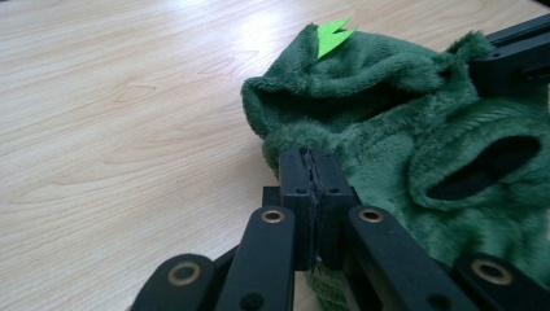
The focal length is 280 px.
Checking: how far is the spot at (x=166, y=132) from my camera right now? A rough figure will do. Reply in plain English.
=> From the lens, the spot at (x=166, y=132) is about 20 cm away.
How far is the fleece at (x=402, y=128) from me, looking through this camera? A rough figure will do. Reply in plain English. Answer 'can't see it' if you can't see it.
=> The fleece at (x=402, y=128) appears at a camera distance of 15 cm.
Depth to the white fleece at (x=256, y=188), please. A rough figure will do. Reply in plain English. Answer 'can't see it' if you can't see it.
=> can't see it
